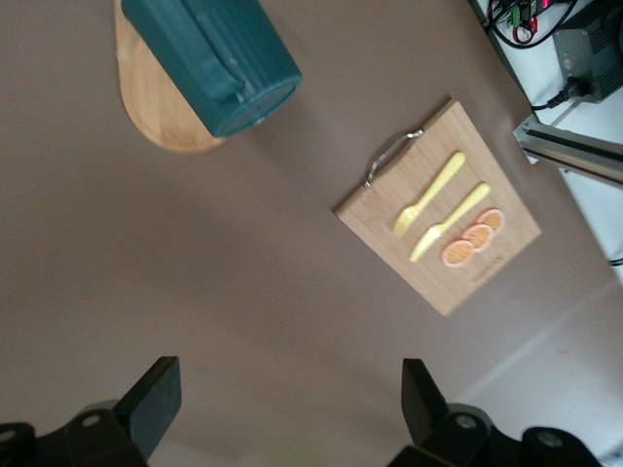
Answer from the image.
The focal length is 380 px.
Operator: The point at (431, 165) is how far from the cup at (209, 58)?
Robot: 42.9 cm.
Operator: If you measured straight from the point at (151, 198) to the point at (593, 293) with a ruler, what would you get?
Robot: 93.3 cm.
Operator: Report the point-to-point distance between the point at (496, 253) and the point at (568, 345).
Robot: 43.5 cm.
